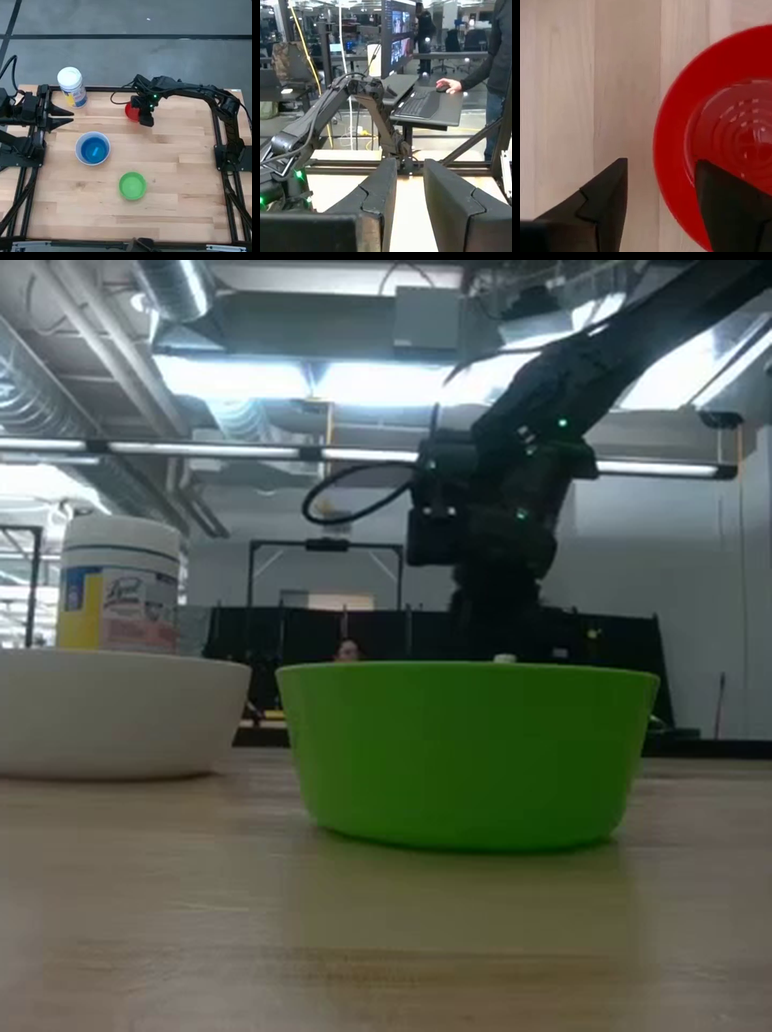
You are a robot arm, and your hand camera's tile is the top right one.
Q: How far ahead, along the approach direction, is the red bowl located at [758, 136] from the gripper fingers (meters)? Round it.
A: 0.04 m more.
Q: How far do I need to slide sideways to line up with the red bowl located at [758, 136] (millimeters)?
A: My estimate is 59 mm right.
